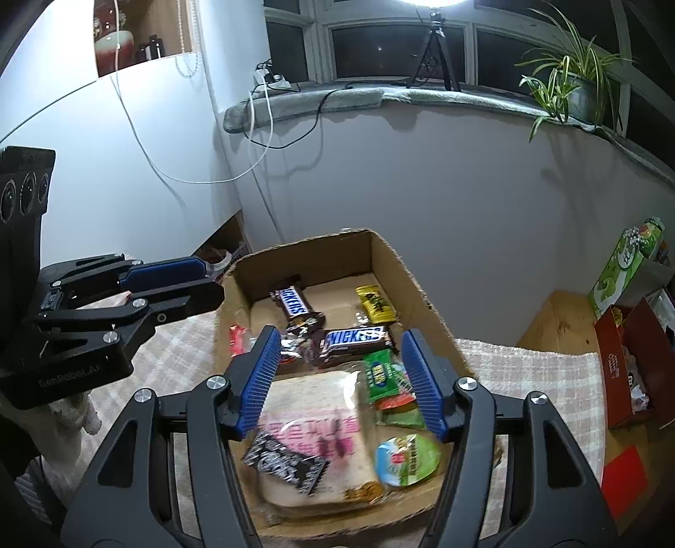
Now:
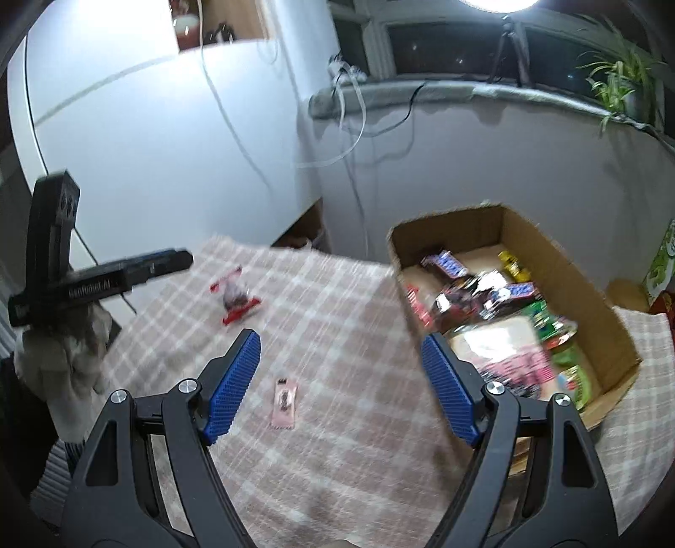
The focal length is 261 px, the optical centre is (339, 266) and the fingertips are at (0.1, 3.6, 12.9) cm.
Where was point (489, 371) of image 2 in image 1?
[271, 430]
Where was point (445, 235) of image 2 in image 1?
[300, 266]
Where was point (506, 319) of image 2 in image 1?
[330, 371]
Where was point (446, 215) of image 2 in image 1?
[296, 245]
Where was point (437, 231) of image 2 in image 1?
[289, 261]
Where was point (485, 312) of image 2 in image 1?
[315, 360]
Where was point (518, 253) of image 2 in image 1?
[385, 287]
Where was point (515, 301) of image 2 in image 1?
[355, 348]
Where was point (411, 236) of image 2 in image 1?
[258, 269]
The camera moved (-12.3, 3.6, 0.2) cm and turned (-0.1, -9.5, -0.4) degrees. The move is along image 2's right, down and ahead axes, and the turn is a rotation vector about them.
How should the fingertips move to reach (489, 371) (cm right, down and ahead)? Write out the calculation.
Same point in image 1: (271, 430)
Lens distortion: too large to triangulate
Depth ≈ 14.4 cm
Right of the camera ≈ 10.1 cm
Down from the camera ≈ 7.1 cm
From the fingertips = (right, down, depth) - fingertips = (10.1, 7.1, 14.4) - (0.1, 3.6, 12.9) = (10.0, 3.5, 1.5) cm
Between the fingers? no
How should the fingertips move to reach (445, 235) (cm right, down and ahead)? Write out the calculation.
Same point in image 1: (300, 266)
Lens distortion: too large to triangulate
Depth ≈ 29.0 cm
Right of the camera ≈ 12.7 cm
Down from the camera ≈ -3.6 cm
From the fingertips = (right, down, depth) - fingertips = (12.7, -3.6, 29.0) - (0.1, 3.6, 12.9) = (12.6, -7.2, 16.1) cm
Between the fingers? no
